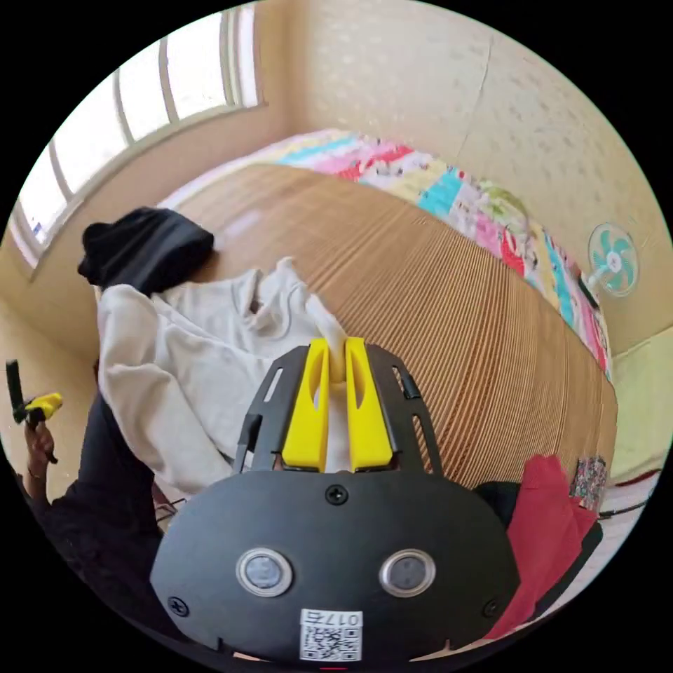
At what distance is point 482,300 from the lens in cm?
35.7

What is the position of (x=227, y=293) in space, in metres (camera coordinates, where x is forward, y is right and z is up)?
(0.300, -0.186, 0.087)

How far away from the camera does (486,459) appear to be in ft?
0.77

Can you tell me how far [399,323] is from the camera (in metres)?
0.32

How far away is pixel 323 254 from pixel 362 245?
8.9 cm

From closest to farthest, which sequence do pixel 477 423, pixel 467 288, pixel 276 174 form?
pixel 477 423 → pixel 467 288 → pixel 276 174

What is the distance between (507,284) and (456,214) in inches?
11.58

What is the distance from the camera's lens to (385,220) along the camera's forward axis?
0.43 meters

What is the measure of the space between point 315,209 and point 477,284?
0.43 meters

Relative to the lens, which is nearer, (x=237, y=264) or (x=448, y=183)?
(x=237, y=264)

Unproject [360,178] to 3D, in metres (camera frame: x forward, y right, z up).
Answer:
(0.516, 0.083, 0.553)

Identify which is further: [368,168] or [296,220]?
[368,168]

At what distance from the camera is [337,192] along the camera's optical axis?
1.536 feet

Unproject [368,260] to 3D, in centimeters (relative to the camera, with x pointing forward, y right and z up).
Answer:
(36.8, 6.5, 16.7)

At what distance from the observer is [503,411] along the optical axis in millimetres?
266

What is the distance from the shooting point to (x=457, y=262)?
1.300 feet

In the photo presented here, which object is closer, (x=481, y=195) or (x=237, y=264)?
(x=237, y=264)

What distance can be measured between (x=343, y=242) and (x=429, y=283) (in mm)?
197

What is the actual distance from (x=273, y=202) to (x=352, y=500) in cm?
60.5

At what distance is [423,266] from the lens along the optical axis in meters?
0.38

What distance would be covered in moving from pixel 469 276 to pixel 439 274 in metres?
0.09

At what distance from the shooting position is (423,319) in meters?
0.33

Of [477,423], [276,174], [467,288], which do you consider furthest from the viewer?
[276,174]
